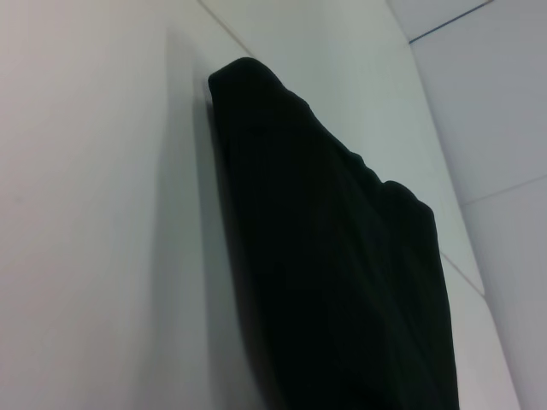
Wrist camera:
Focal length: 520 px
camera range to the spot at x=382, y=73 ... 72 cm
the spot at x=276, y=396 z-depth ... 23 cm
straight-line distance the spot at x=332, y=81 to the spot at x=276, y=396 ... 34 cm
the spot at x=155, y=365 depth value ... 18 cm
